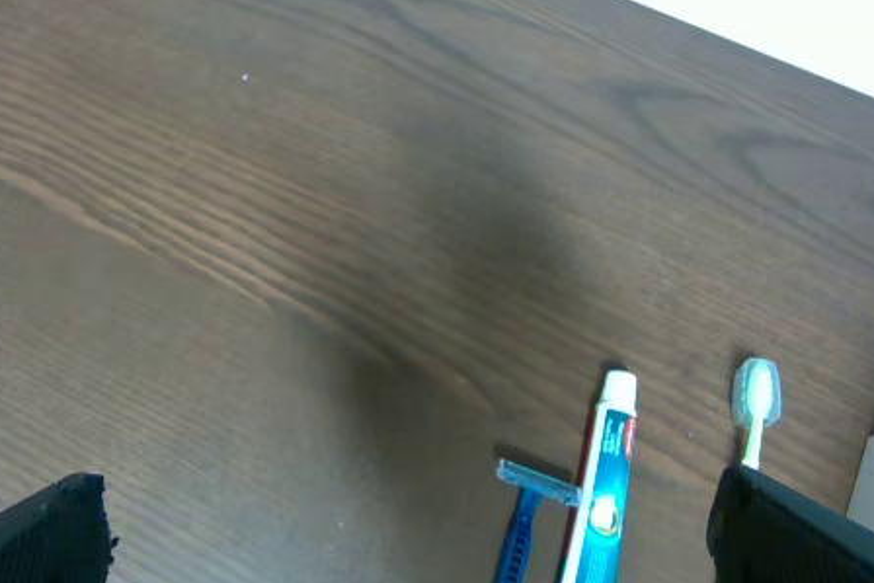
In the gripper's forward direction, the gap from the tips to the toothbrush at (x=757, y=387) measures 21.5 cm.
Horizontally, the toothbrush at (x=757, y=387) is offset from the gripper to the right.
To be level with the blue-and-white toothpaste tube at (x=611, y=463), the gripper must still advance 17.8 cm.
The off-center distance of the blue-and-white toothpaste tube at (x=611, y=463) from the gripper centerline is 11.0 cm right.
